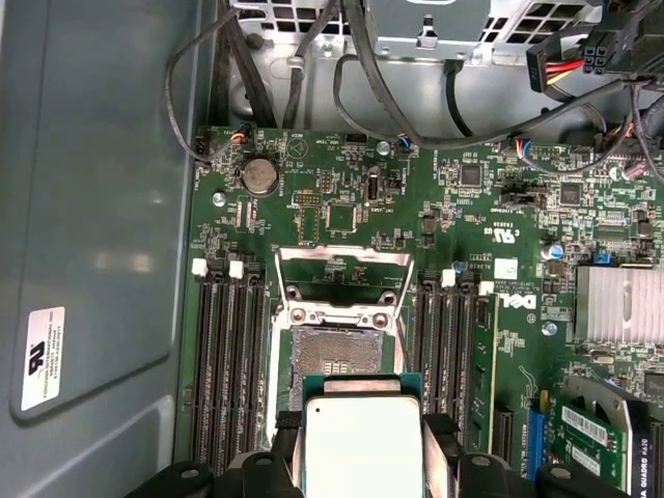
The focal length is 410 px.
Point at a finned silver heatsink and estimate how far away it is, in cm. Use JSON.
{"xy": [618, 300], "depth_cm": 22.2}
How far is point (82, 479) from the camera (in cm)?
16.0
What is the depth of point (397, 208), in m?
0.24
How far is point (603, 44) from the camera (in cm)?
15.1
